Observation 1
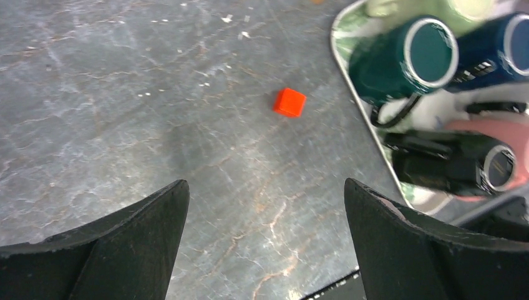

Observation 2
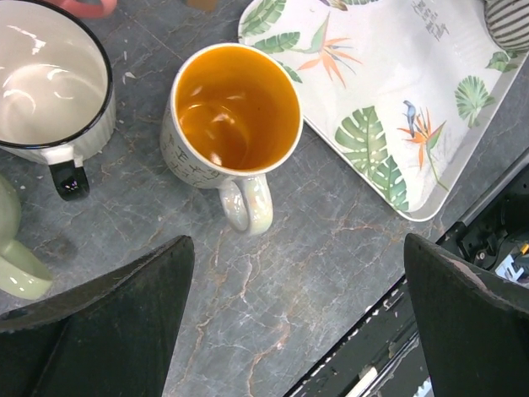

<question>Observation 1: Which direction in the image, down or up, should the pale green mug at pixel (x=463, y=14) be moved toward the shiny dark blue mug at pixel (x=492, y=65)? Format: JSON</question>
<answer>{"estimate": "down"}</answer>
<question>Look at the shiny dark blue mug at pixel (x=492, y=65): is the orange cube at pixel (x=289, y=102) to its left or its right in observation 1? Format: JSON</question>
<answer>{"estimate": "left"}</answer>
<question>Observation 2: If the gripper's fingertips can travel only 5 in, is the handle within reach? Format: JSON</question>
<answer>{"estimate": false}</answer>
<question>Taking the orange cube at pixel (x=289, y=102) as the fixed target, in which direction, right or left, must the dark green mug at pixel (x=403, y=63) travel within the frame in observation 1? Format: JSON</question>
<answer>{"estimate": "left"}</answer>
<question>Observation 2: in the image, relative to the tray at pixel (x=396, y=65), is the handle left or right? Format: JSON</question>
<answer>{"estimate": "left"}</answer>
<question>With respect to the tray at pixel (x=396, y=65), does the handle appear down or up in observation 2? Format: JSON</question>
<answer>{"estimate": "down"}</answer>
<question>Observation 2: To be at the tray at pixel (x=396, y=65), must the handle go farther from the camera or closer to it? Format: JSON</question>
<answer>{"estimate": "farther"}</answer>
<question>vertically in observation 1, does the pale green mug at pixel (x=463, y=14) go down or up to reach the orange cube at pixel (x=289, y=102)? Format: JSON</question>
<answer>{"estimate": "down"}</answer>
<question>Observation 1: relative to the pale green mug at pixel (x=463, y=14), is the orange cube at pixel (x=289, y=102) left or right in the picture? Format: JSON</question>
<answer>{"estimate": "left"}</answer>
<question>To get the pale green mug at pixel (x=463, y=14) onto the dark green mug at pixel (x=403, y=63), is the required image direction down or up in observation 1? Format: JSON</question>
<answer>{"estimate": "down"}</answer>
